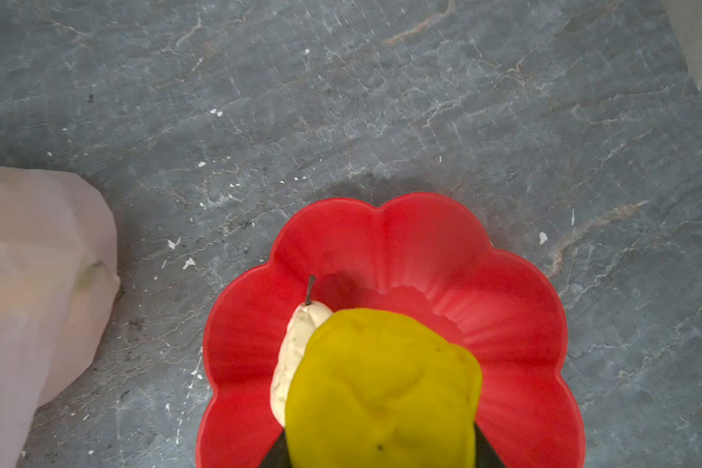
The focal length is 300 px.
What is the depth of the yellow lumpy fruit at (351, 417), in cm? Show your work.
Real span ≈ 5.1 cm
Edge pixels: (286, 417), (474, 417)
Span in the image = 474 - 286 = 188 px
Depth = focal length · real span / span in the image = 300 · 5.1 / 188 = 8.1 cm
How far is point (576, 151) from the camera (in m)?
0.282
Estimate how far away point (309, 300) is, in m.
0.212
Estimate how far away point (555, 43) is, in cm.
30.7
